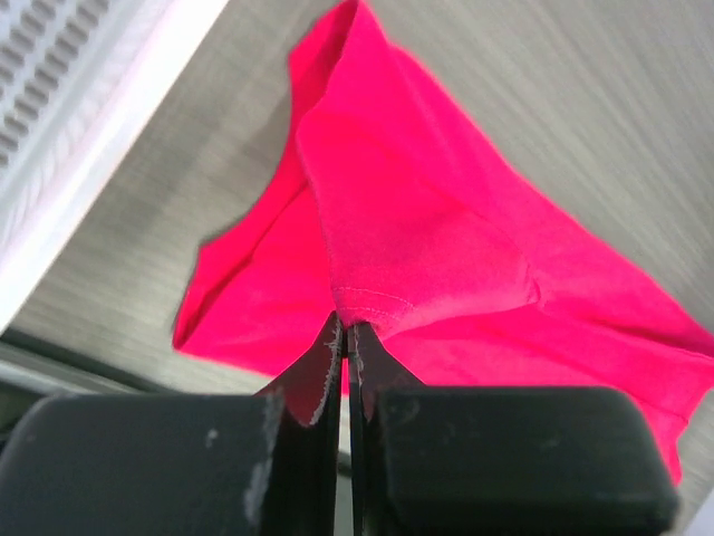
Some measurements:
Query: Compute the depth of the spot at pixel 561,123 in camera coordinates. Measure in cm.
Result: Roughly 36.8 centimeters.
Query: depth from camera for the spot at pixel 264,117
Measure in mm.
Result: I'd estimate 273 millimeters.
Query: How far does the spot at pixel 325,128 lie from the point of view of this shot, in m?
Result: Roughly 0.289 meters.
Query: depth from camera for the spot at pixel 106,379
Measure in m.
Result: 0.276 meters.
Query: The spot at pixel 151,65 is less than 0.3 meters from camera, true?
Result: yes
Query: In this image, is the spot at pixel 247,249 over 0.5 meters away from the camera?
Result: no
